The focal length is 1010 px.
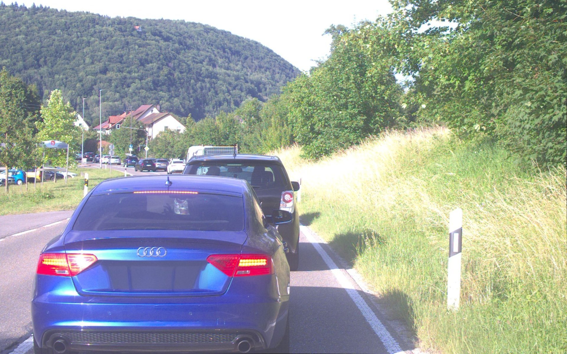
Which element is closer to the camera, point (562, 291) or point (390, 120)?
point (562, 291)

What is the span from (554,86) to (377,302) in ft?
24.6

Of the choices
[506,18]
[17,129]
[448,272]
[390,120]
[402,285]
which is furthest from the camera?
[390,120]

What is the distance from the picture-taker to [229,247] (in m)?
6.56

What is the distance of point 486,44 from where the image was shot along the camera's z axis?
2314 cm

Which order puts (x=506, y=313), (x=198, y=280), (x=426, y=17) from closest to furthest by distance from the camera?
(x=198, y=280) → (x=506, y=313) → (x=426, y=17)

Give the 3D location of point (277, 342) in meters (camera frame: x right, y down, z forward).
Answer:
(-0.03, 1.08, 6.49)

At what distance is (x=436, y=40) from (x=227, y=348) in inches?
849

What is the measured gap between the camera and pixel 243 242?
21.8 ft

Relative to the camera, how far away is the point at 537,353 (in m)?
6.86

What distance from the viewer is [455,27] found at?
27.0 meters

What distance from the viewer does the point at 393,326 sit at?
958 centimetres

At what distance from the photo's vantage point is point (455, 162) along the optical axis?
29469 mm

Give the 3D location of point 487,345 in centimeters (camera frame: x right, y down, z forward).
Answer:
(160, 133, 787)

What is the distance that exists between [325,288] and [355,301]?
1.22 meters

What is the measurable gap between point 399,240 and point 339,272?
2516 millimetres

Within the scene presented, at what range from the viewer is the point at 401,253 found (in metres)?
15.0

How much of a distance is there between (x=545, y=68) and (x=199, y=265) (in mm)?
15616

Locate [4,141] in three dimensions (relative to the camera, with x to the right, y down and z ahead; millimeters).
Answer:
(-16035, -1835, 58573)

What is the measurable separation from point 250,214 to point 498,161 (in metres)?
18.4

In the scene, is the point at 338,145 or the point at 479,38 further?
the point at 338,145

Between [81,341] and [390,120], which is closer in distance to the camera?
[81,341]

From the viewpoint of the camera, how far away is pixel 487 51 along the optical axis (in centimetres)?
2448
